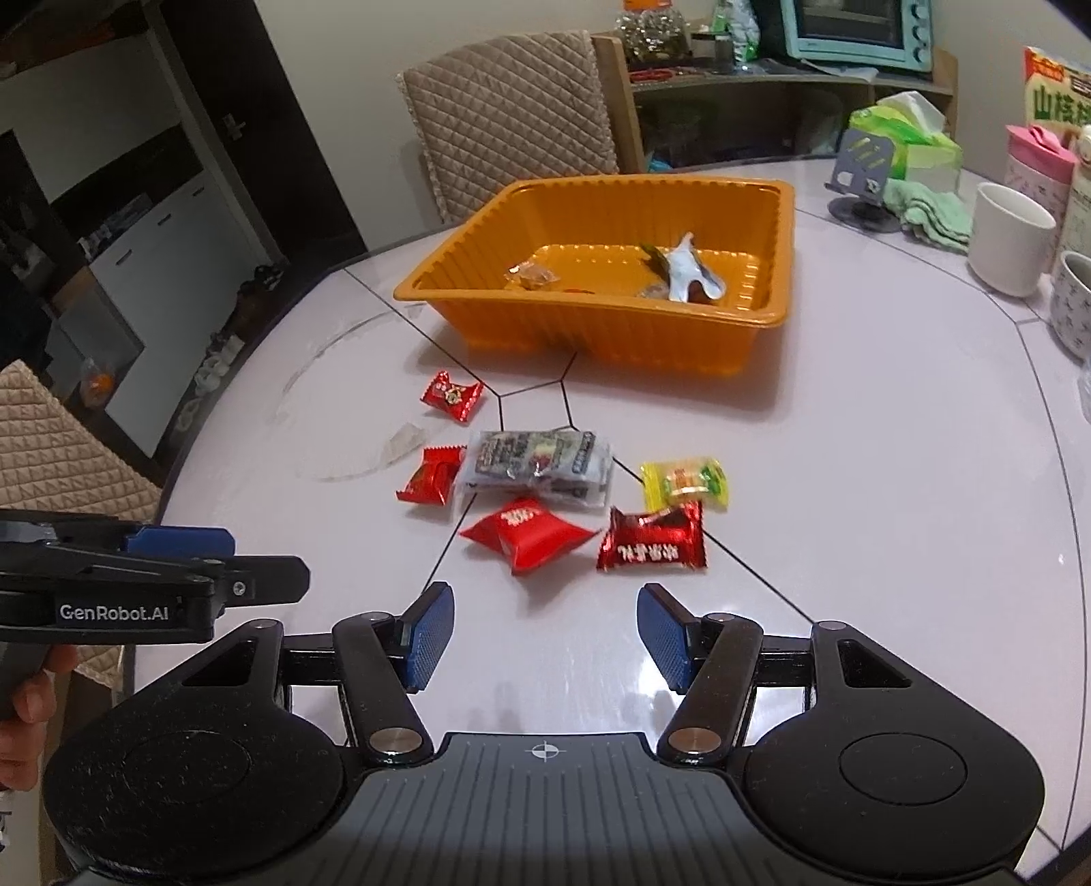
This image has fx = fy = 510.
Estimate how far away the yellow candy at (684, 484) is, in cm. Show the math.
True size ≈ 4.7 cm
Edges: (642, 485), (728, 483)
Apparent size = √((728 − 642)² + (485 − 483)²) = 86 px
Distance = focal length × true size / apparent size = 510 × 4.7 / 86 = 27.9 cm
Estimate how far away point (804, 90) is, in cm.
92.7
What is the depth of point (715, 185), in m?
0.372
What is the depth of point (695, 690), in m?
0.069
